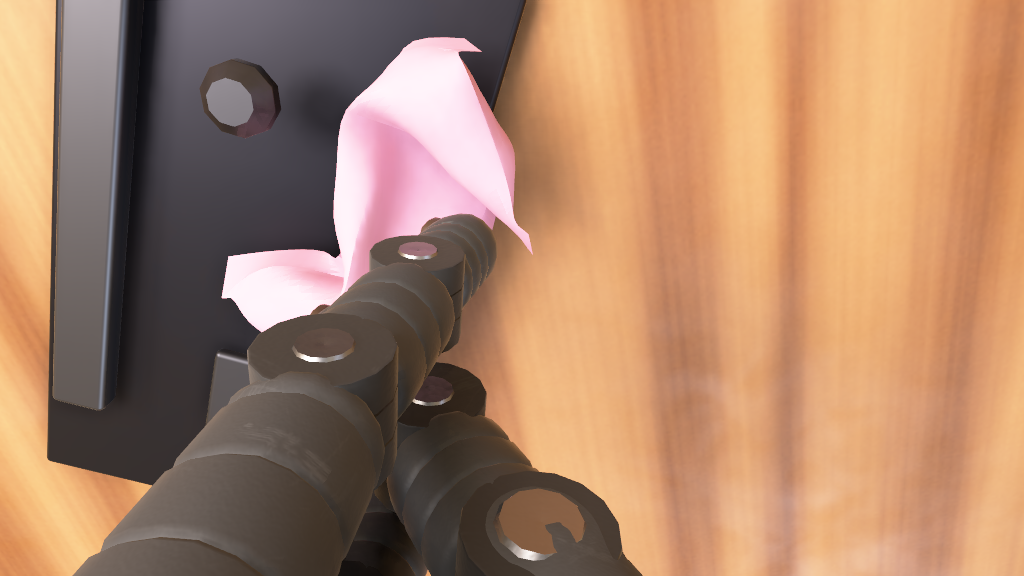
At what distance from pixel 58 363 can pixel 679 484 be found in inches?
9.34

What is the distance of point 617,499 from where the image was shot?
266mm

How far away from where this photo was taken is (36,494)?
26.7cm

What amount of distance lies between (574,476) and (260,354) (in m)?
0.21

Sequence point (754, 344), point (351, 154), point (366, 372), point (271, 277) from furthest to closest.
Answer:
1. point (754, 344)
2. point (271, 277)
3. point (351, 154)
4. point (366, 372)

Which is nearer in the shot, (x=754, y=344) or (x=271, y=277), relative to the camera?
(x=271, y=277)

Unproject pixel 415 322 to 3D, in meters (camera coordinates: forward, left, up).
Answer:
(0.090, 0.014, -0.005)

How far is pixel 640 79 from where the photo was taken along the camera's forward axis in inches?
7.75

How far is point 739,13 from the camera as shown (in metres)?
0.19

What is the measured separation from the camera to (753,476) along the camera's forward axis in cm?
26.0

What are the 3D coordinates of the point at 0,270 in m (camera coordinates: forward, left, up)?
(0.225, 0.182, 0.006)

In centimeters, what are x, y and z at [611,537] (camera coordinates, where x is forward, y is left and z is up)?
(8.1, -1.3, -3.2)

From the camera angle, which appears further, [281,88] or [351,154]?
[281,88]

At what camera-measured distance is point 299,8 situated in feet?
0.60

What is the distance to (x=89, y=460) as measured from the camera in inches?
9.83

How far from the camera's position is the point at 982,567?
11.00 inches

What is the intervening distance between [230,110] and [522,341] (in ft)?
0.41

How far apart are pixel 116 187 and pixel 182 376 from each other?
0.07 metres

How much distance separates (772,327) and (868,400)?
0.173 feet

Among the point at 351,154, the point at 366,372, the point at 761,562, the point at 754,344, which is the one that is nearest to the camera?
the point at 366,372

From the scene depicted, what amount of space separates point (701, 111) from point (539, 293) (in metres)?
0.08

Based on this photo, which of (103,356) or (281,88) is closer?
(281,88)

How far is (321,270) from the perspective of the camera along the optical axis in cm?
18.6
